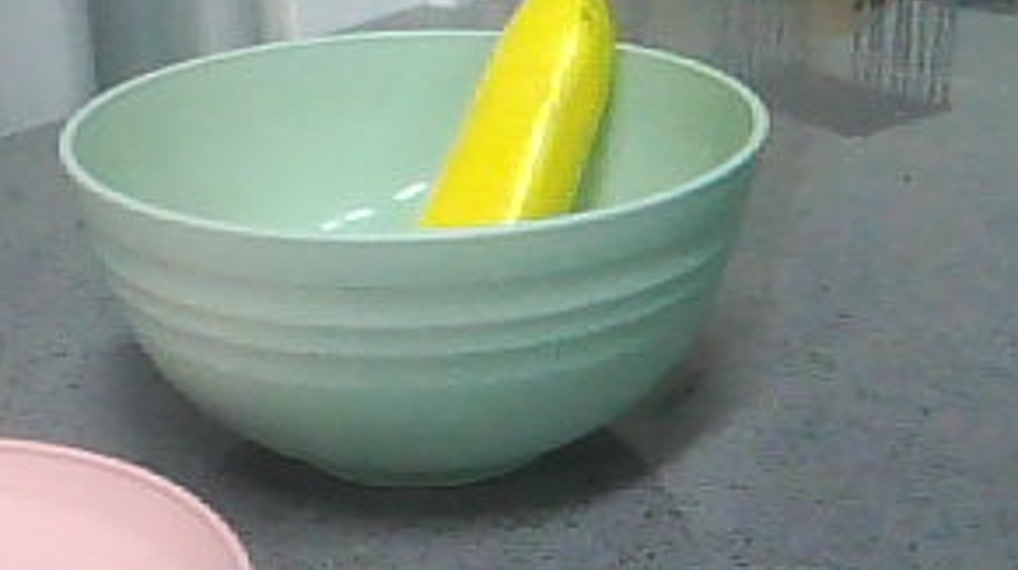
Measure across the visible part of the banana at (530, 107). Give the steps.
Real size ≈ 3.8 cm
Opposite edges: (481, 86), (593, 135)
Size in pixels = √((593 − 481)² + (135 − 86)²) = 122 px
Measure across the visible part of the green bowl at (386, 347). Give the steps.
Real size ≈ 16.2 cm
Opposite edges: (99, 257), (725, 257)
Size in pixels = 725 − 99 = 626 px
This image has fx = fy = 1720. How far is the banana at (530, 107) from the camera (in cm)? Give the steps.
Depth = focal length × real size ÷ size in pixels = 1720 × 3.8 ÷ 122 = 53.6 cm
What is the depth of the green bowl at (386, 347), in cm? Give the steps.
Depth = focal length × real size ÷ size in pixels = 1720 × 16.2 ÷ 626 = 44.5 cm
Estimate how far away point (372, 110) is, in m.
0.57
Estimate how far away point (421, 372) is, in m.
0.42
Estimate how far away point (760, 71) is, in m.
0.88
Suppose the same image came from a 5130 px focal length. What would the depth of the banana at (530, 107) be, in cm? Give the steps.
Depth = focal length × real size ÷ size in pixels = 5130 × 3.8 ÷ 122 = 159.8 cm
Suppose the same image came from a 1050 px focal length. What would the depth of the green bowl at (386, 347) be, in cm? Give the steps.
Depth = focal length × real size ÷ size in pixels = 1050 × 16.2 ÷ 626 = 27.2 cm
